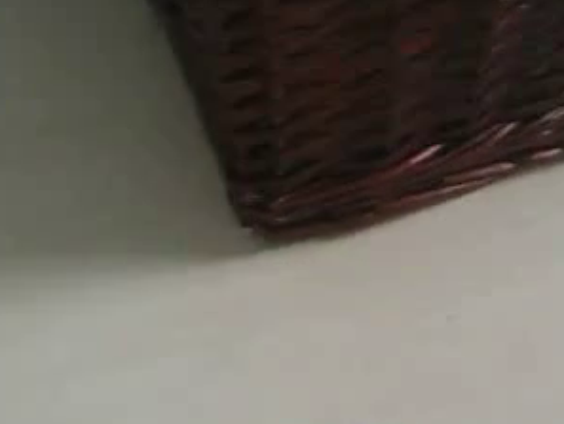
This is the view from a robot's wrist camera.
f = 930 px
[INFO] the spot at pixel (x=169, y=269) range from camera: 0.432 m.
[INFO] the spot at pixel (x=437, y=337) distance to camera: 0.397 m.
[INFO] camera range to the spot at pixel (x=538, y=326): 0.397 m.
